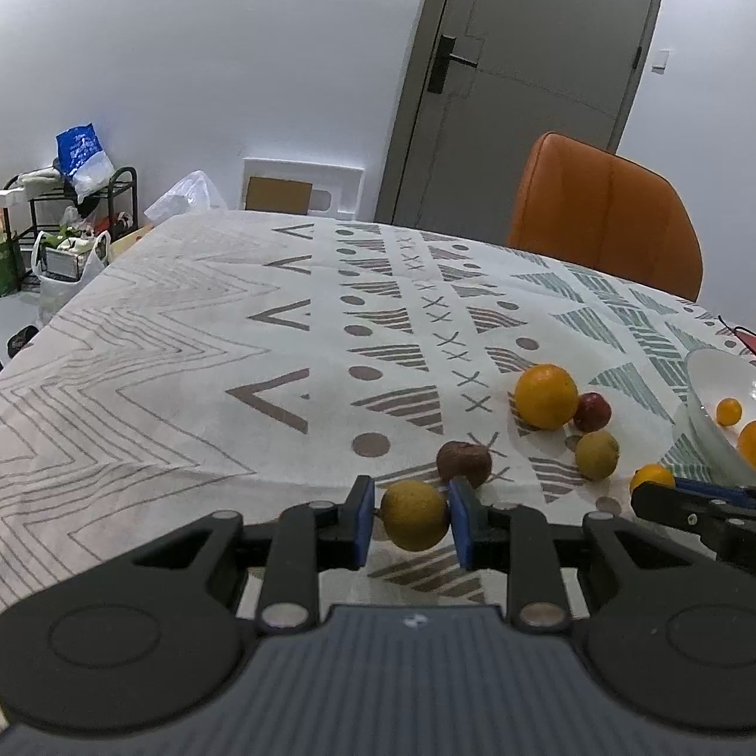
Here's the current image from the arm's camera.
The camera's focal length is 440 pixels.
[request] To set a block down between the yellow-green fruit at 414,511 and the red fruit at 594,412 in the image, which side of the red fruit at 594,412 should it go on, left or right?
[reply] Left
[request] Would the lens need a longer focus distance for the red fruit at 594,412 than for the yellow-green fruit at 414,511?
[reply] Yes
[request] Along the image's horizontal, which way should someone push the red fruit at 594,412 to move it toward the yellow-green fruit at 414,511, right or left?
[reply] Left
[request] If a depth map placed the red fruit at 594,412 at the distance where the yellow-green fruit at 414,511 really is, would the mapped distance for the red fruit at 594,412 be too high or too low?
[reply] Too low
